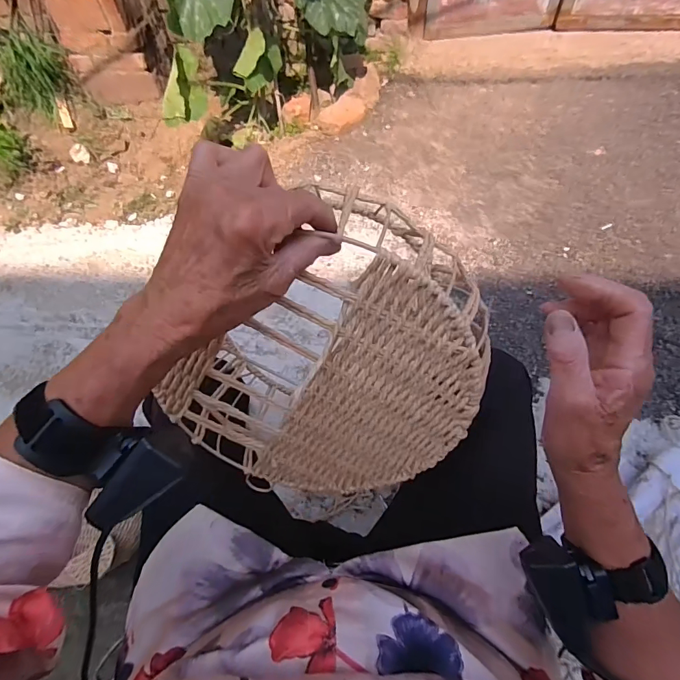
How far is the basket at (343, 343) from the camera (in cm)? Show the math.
Endpoints: (428, 234), (245, 477)
Real size ≈ 28.9 cm
Size in pixels = √((428 - 245)² + (477 - 234)²) = 304 px
Focal length ≈ 410 px
Distance = focal length · real size / size in pixels = 410 · 28.9 / 304 = 39.0 cm
